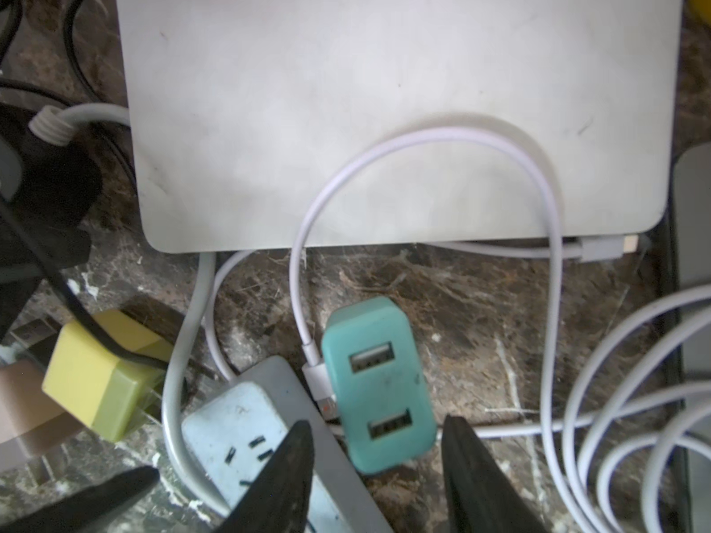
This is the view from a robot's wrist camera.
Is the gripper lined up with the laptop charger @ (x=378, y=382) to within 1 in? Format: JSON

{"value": true}

